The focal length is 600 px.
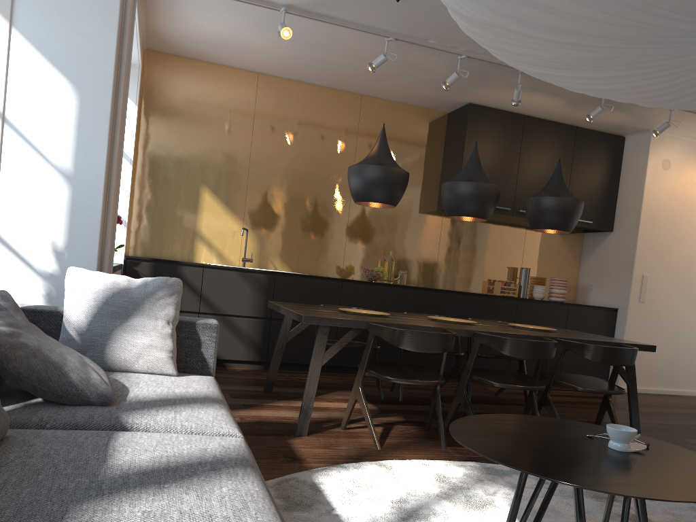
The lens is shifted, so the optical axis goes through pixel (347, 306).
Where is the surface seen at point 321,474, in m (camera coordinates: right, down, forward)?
(-0.12, 0.77, 2.75)

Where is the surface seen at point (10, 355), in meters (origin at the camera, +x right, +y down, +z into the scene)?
(-0.97, 0.14, 1.72)

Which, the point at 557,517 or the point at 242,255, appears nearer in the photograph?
the point at 557,517

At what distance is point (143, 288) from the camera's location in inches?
101

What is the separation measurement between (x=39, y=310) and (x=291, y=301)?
3013mm

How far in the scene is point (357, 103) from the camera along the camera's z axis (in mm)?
6181

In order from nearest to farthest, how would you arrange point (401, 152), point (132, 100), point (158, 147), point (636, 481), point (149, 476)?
1. point (149, 476)
2. point (636, 481)
3. point (132, 100)
4. point (158, 147)
5. point (401, 152)

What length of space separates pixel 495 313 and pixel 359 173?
9.18 feet

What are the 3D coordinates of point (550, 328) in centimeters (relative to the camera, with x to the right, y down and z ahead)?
(152, 17, 453)

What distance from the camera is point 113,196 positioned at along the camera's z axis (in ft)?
9.98

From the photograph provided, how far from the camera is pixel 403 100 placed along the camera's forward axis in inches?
245

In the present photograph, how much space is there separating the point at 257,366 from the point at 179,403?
3.38 metres

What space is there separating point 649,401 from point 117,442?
579cm

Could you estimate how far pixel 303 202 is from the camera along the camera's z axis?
20.0 ft

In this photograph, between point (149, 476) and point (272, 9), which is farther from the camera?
point (272, 9)

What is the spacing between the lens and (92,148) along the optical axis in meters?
2.87

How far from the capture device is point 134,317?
2476mm

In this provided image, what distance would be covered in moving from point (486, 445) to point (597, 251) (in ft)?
19.0

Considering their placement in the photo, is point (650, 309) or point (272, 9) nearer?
point (272, 9)

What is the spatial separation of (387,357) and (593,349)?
2.38 m

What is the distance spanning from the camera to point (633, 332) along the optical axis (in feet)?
21.2

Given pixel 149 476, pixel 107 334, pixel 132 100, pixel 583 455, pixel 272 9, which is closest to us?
pixel 149 476

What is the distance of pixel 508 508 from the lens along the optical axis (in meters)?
2.57
